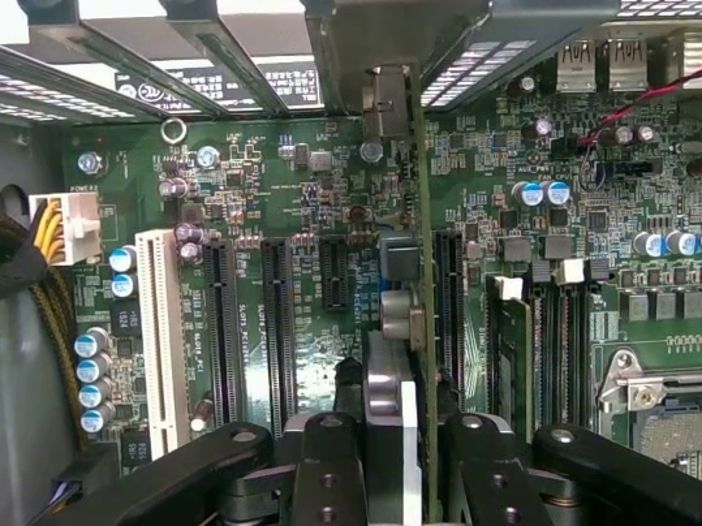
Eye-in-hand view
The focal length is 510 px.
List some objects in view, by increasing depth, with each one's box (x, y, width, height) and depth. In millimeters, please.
1. white power connector: [29, 191, 73, 75]; 165 mm
2. white PCI slot: [135, 229, 55, 231]; 172 mm
3. blue-topped capacitor: [111, 273, 26, 25]; 178 mm
4. black PCI express slot: [319, 236, 31, 75]; 178 mm
5. blue-topped capacitor: [108, 245, 29, 28]; 178 mm
6. blue-topped capacitor: [73, 327, 36, 31]; 178 mm
7. blue-topped capacitor: [76, 353, 35, 30]; 178 mm
8. blue-topped capacitor: [78, 378, 34, 31]; 178 mm
9. blue-topped capacitor: [79, 401, 37, 33]; 179 mm
10. blue-topped capacitor: [541, 181, 29, 25]; 180 mm
11. black PCI express slot: [432, 230, 33, 176]; 181 mm
12. blue-topped capacitor: [512, 181, 32, 26]; 181 mm
13. black PCI express slot: [203, 240, 42, 184]; 181 mm
14. blue-topped capacitor: [666, 230, 32, 26]; 183 mm
15. blue-topped capacitor: [633, 232, 30, 26]; 184 mm
16. black PCI express slot: [260, 238, 37, 198]; 187 mm

